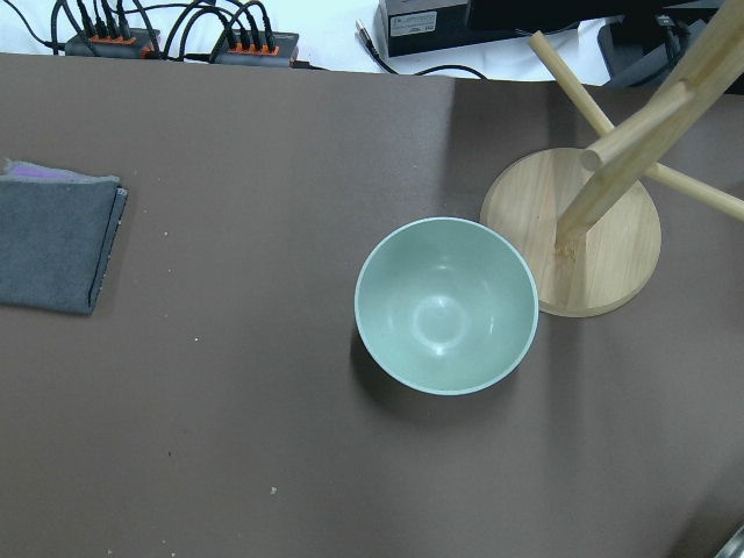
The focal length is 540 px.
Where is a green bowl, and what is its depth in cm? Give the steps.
Position in the image: (448, 307)
Edge pixels: (355, 306), (537, 306)
Span in pixels = 537 − 355 = 182 px
True span ≈ 13.4 cm
Distance = focal length × true span / span in pixels = 540 × 13.4 / 182 = 39.8 cm
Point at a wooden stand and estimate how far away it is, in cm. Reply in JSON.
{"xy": [574, 209], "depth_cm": 40.7}
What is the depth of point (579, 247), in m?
0.449
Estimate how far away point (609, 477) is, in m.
0.410
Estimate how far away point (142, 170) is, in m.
0.500
